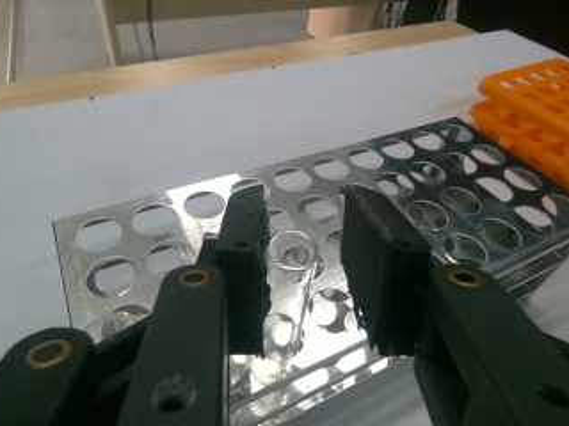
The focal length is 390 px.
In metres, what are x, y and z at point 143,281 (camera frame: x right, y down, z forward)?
(-0.053, 0.026, 0.141)

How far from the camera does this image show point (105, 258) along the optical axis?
0.146m

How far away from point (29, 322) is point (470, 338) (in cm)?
21.9

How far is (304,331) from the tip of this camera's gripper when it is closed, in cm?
4.2

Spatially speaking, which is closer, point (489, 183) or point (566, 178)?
point (489, 183)

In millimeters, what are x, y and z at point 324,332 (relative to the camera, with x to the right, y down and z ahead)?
(14, 42, 136)

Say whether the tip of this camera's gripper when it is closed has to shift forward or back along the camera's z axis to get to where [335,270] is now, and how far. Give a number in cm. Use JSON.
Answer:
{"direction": "forward", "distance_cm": 3.9}

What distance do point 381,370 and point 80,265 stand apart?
0.144 meters

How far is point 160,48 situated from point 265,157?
6.009ft

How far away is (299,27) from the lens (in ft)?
7.337

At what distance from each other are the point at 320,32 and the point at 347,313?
2.168m

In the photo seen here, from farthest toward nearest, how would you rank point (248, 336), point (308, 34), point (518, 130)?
point (308, 34)
point (518, 130)
point (248, 336)

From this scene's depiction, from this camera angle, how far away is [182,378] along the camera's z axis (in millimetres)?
50

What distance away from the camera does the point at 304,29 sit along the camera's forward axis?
222.8 centimetres

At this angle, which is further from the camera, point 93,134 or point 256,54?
point 256,54

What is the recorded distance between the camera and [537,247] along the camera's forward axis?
0.579 feet

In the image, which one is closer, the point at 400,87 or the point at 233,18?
the point at 400,87

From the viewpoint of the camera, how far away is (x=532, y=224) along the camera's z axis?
18.6 centimetres

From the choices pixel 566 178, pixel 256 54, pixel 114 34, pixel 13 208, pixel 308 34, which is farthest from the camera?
pixel 308 34

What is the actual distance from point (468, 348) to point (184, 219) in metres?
0.128

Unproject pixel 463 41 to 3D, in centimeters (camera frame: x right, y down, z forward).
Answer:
(24.7, -23.8, 54.5)

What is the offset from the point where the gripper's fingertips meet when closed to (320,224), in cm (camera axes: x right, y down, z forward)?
(1.1, -0.1, 5.8)

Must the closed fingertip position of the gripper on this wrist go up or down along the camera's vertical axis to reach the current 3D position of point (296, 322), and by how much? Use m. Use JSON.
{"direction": "down", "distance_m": 0.032}

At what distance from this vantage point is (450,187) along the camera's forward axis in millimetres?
199

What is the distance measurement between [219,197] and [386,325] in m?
0.122

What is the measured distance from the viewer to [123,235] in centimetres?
15.5

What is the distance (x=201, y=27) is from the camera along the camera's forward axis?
2.107 meters
